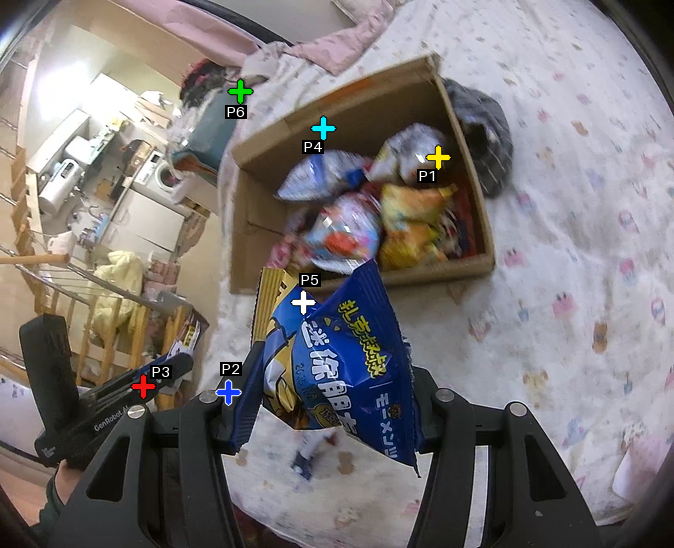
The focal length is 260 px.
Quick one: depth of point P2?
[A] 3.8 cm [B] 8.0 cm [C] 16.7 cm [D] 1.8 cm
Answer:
B
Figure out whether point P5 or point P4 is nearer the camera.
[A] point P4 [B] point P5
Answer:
B
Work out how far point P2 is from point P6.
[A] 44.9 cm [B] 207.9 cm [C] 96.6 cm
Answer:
C
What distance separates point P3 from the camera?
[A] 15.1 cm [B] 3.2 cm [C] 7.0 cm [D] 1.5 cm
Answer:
A
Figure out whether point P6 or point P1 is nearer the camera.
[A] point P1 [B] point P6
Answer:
A
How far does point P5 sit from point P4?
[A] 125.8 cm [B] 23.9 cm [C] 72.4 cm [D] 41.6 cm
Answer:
B
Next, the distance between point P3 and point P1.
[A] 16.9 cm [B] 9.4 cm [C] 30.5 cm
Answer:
C
